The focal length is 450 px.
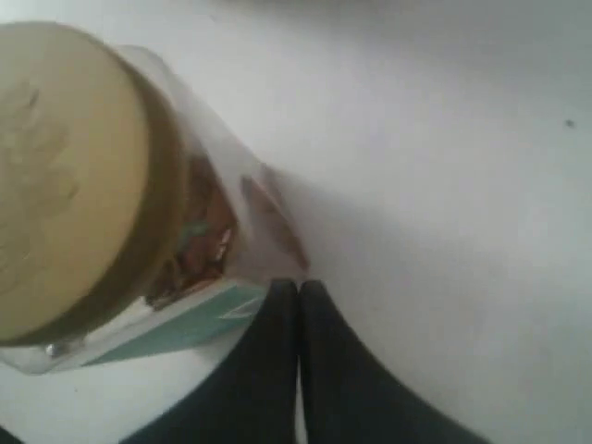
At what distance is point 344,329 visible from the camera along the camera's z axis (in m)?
0.095

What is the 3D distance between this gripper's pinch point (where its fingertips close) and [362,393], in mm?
49

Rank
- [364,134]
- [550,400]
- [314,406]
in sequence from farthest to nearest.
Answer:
1. [364,134]
2. [550,400]
3. [314,406]

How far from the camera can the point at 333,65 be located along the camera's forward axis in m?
0.300

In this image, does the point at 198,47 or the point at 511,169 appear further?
the point at 198,47

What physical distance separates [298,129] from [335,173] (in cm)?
3.9

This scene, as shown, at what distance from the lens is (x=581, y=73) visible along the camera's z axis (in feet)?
0.872

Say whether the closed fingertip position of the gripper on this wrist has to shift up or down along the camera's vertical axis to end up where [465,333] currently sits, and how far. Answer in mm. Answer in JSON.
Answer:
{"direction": "down", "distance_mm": 38}

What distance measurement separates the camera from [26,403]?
284mm

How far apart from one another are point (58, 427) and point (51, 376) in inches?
1.19

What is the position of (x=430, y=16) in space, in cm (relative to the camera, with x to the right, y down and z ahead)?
(8.7, -11.9, 29.4)

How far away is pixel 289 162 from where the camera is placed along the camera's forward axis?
290 mm

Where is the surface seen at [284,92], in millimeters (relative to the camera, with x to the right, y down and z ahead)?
(-7, -73, 302)

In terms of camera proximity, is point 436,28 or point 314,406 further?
point 436,28

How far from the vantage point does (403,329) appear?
0.824ft

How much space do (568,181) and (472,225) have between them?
0.056 meters

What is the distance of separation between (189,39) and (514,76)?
0.216m

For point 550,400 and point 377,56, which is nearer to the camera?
point 550,400

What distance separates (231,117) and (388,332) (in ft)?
0.550

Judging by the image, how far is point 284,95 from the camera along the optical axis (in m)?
0.302

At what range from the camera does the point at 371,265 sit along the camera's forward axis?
0.264 m

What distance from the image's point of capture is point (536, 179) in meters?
0.257

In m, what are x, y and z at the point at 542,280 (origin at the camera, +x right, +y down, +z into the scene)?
(0.131, 0.041, 0.243)

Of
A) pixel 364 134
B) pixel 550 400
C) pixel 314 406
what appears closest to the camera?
pixel 314 406

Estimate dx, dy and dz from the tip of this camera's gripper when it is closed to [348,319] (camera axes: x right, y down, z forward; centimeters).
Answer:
(3.1, 3.4, 13.7)

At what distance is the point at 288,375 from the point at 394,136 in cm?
22.3

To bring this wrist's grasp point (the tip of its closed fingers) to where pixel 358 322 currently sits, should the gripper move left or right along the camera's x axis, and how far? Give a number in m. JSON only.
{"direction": "right", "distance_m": 0.036}
